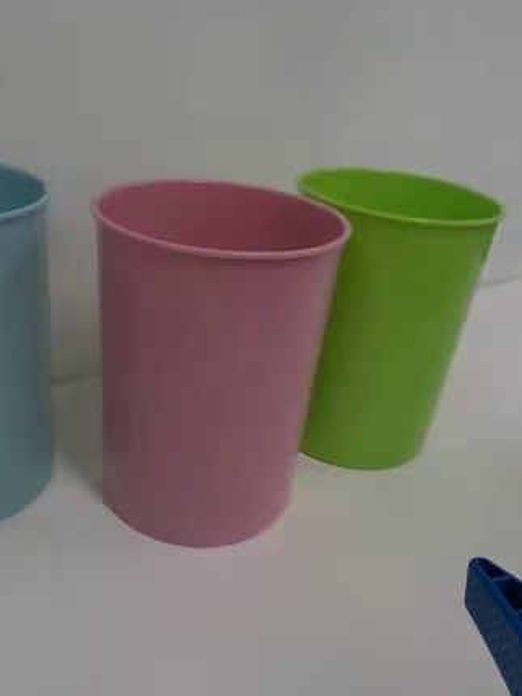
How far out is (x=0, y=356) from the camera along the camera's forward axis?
395 mm

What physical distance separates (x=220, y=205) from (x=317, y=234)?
0.08 metres

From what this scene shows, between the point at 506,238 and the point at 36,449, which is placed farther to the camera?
the point at 506,238

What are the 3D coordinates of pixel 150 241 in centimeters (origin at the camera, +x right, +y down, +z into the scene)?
(-6.0, -5.7, 34.8)

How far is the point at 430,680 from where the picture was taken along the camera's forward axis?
0.37 metres

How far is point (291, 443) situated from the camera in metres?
0.45

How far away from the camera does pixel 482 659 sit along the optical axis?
15.17 inches

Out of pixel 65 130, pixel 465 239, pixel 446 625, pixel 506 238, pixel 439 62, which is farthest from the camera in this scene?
pixel 506 238

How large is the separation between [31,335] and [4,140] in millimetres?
193

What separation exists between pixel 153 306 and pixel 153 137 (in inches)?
10.91

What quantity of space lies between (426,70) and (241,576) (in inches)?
23.18

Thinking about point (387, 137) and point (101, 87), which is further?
point (387, 137)

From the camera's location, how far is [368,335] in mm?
501

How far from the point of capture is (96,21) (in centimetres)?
51.7

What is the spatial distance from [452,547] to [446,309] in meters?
0.18

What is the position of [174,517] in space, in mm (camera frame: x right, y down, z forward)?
(-60, 119, 435)

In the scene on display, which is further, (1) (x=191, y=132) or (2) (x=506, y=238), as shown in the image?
(2) (x=506, y=238)

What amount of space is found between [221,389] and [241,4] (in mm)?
377

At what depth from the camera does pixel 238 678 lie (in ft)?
1.17

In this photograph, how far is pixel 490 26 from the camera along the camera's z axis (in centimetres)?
76.4

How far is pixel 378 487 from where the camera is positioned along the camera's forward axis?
53.9 centimetres

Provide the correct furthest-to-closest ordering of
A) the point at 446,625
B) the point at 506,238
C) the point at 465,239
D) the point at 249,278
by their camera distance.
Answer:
the point at 506,238 → the point at 465,239 → the point at 446,625 → the point at 249,278

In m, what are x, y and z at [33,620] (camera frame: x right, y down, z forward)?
(-0.140, 0.168, 0.374)
